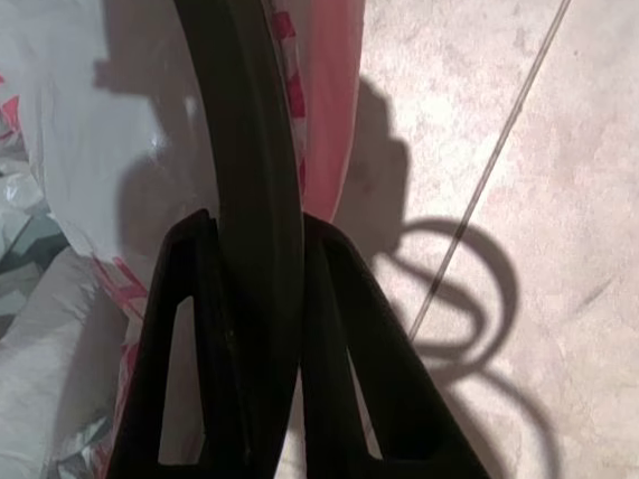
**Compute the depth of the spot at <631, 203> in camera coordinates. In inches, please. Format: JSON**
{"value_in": 14.1}

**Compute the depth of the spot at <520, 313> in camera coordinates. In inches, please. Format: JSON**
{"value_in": 14.6}

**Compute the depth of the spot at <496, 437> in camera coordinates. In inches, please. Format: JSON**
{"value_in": 15.2}

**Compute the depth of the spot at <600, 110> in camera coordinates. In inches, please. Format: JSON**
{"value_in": 13.8}

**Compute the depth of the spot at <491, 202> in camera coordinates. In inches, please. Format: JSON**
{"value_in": 14.2}

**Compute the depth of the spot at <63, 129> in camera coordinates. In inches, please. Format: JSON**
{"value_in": 5.0}

